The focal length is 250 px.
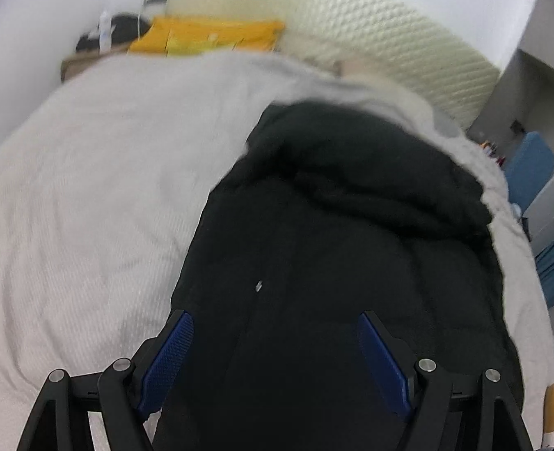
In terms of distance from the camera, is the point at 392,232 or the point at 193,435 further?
the point at 392,232

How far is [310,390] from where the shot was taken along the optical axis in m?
0.182

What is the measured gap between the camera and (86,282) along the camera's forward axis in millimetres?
231

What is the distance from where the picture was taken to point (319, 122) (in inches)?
12.72

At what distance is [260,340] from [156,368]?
0.153 metres

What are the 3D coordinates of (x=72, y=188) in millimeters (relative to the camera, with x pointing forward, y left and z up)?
(309, 332, 68)

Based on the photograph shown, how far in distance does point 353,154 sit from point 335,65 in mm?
957

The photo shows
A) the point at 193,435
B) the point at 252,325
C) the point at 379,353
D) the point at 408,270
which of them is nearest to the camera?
the point at 379,353

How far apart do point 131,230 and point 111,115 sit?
355 mm

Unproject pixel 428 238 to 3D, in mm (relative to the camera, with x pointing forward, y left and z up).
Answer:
(357, -245, -17)

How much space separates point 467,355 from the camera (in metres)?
0.220

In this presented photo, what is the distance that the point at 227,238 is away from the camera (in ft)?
0.900

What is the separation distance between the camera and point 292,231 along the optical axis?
0.995ft

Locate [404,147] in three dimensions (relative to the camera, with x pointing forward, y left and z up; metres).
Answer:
(0.321, -0.185, 0.116)

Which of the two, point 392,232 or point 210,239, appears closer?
point 210,239

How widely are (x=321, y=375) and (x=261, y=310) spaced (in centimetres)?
8.4

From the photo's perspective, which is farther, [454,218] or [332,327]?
[454,218]

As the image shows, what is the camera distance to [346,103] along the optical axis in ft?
2.223

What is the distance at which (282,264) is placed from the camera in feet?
0.881

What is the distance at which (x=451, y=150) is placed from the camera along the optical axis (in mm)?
725

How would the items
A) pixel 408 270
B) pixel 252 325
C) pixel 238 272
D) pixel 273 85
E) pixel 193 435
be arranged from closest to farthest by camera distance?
1. pixel 193 435
2. pixel 252 325
3. pixel 238 272
4. pixel 408 270
5. pixel 273 85

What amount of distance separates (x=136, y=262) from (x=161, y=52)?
0.929m

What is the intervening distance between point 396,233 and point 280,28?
1070mm
